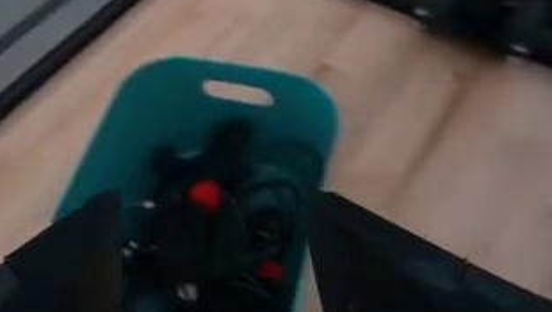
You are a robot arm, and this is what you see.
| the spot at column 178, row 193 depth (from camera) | 20.1 inches |
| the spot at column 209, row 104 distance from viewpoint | 21.4 inches |
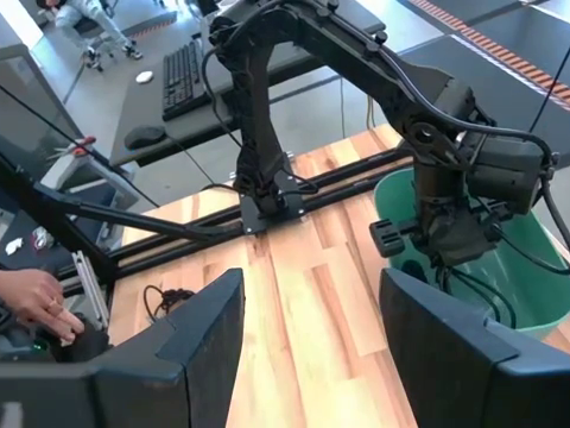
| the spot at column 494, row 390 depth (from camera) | 2.4 inches |
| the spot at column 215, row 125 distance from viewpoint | 39.6 inches |
